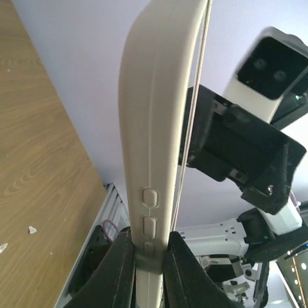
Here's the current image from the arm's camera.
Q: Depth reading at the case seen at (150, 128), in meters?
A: 0.05 metres
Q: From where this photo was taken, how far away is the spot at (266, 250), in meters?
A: 0.48 metres
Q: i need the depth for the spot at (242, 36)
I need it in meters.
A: 0.65 metres
